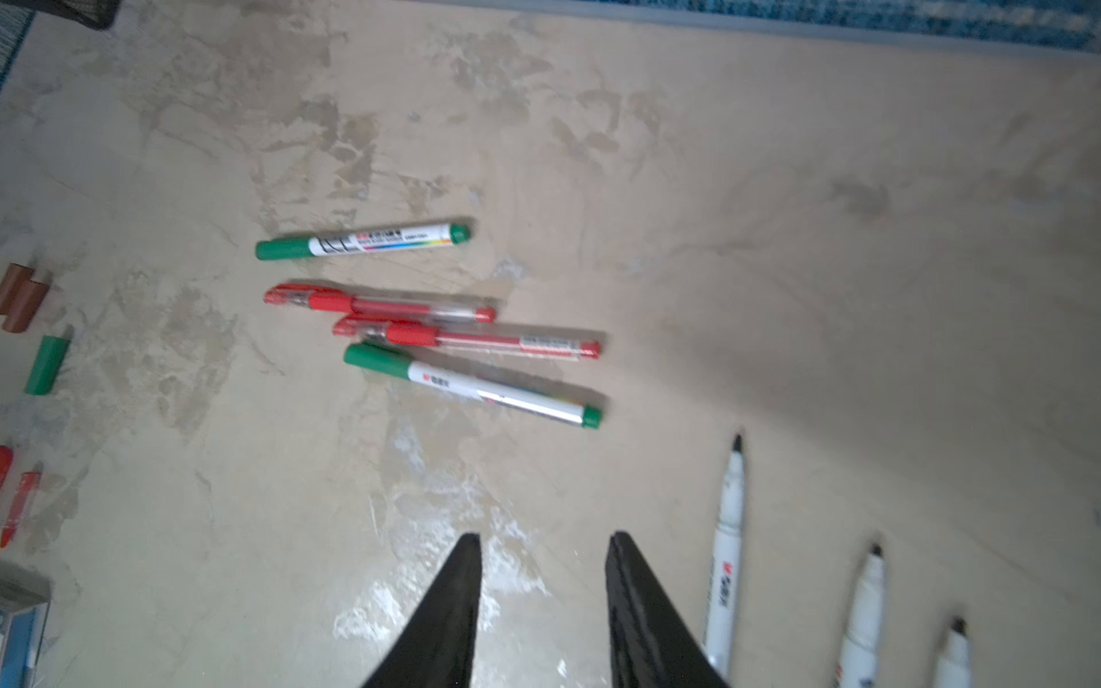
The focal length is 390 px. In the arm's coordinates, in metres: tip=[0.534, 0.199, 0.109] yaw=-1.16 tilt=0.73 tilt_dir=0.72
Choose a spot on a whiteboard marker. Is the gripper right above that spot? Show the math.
Whiteboard marker: at (953, 660)
Going straight down, the gripper lands at: (591, 498)
Gap right in the picture ~ 0.124 m
Gap up in the picture ~ -0.044 m
Picture right, in the arm's axes = (cos(yaw), sin(yaw)) = (cos(-1.16), sin(-1.16)) = (0.399, -0.917)
Picture up, in the arm's axes = (-sin(yaw), cos(yaw)) = (0.917, 0.399)
Move = gap right * picture right + gap up * picture up = 0.124 * (0.399, -0.917) + (-0.044) * (0.917, 0.399) = (0.009, -0.131) m
Target = tip + move = (0.534, 0.199) + (0.009, -0.131) = (0.543, 0.068) m
Length of the move = sqrt(0.009**2 + (-0.131)**2) = 0.131 m
Lined up (within 0.02 m)? 0.131 >= 0.02, so no
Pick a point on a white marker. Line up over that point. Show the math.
White marker: at (728, 528)
Going straight down, the gripper lands at: (591, 498)
Gap right in the picture ~ 0.056 m
Gap up in the picture ~ -0.008 m
Picture right, in the arm's axes = (cos(yaw), sin(yaw)) = (cos(-1.16), sin(-1.16)) = (0.399, -0.917)
Picture up, in the arm's axes = (-sin(yaw), cos(yaw)) = (0.917, 0.399)
Move = gap right * picture right + gap up * picture up = 0.056 * (0.399, -0.917) + (-0.008) * (0.917, 0.399) = (0.015, -0.055) m
Target = tip + move = (0.534, 0.199) + (0.015, -0.055) = (0.549, 0.144) m
Length of the move = sqrt(0.015**2 + (-0.055)**2) = 0.057 m
Lined up before moving (within 0.02 m)? 0.057 >= 0.02, so no
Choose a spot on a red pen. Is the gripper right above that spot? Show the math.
Red pen: at (315, 297)
Going straight down, the gripper lands at: (591, 498)
Gap right in the picture ~ -0.154 m
Gap up in the picture ~ 0.101 m
Picture right, in the arm's axes = (cos(yaw), sin(yaw)) = (cos(-1.16), sin(-1.16)) = (0.399, -0.917)
Picture up, in the arm's axes = (-sin(yaw), cos(yaw)) = (0.917, 0.399)
Move = gap right * picture right + gap up * picture up = -0.154 * (0.399, -0.917) + 0.101 * (0.917, 0.399) = (0.031, 0.182) m
Target = tip + move = (0.534, 0.199) + (0.031, 0.182) = (0.565, 0.381) m
Length of the move = sqrt(0.031**2 + 0.182**2) = 0.185 m
Lined up (within 0.02 m)? 0.185 >= 0.02, so no
